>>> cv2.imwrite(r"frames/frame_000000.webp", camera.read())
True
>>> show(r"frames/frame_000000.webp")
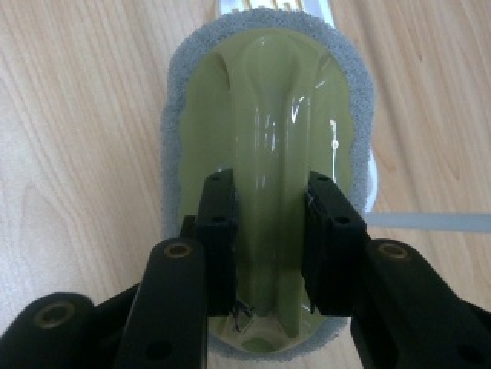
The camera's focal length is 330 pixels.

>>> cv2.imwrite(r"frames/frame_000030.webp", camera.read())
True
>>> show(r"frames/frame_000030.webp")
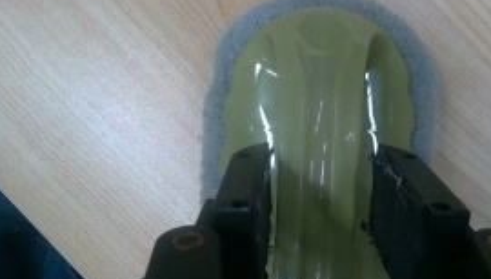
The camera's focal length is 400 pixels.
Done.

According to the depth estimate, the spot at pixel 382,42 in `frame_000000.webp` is 0.25 m from the camera.
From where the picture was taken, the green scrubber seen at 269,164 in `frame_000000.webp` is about 0.09 m away.
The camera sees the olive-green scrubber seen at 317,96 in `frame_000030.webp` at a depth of 0.10 m.
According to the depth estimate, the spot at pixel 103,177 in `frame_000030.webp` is 0.17 m from the camera.
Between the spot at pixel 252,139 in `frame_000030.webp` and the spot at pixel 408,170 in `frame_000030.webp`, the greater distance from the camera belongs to the spot at pixel 252,139 in `frame_000030.webp`.
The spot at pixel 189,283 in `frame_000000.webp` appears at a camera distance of 0.06 m.
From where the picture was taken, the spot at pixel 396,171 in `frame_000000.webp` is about 0.25 m away.
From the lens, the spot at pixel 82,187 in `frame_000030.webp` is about 0.17 m away.
